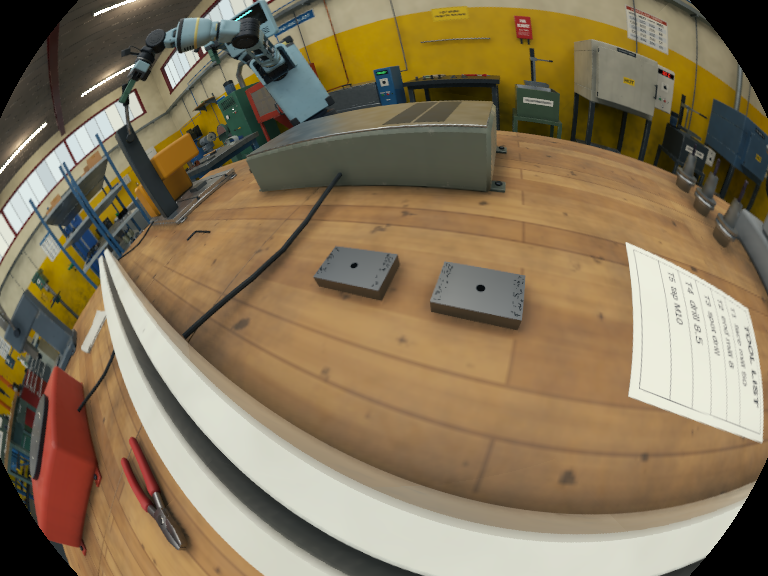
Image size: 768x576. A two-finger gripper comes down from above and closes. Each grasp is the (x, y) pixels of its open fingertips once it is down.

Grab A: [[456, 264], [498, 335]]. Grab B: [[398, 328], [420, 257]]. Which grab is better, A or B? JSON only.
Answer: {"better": "A", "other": "misses"}

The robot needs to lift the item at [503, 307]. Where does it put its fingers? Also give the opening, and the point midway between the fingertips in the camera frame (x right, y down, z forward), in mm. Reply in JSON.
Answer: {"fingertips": [[430, 291], [525, 309]], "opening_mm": 90, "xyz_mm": [85, 11, 218]}

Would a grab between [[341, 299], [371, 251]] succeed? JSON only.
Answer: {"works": true}

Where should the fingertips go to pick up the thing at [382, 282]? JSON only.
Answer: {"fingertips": [[339, 303], [369, 248]]}

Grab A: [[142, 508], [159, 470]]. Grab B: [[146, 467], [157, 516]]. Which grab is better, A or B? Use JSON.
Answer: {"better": "A", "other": "too_narrow"}

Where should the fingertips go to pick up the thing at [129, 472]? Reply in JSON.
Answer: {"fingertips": [[143, 514], [163, 469]]}

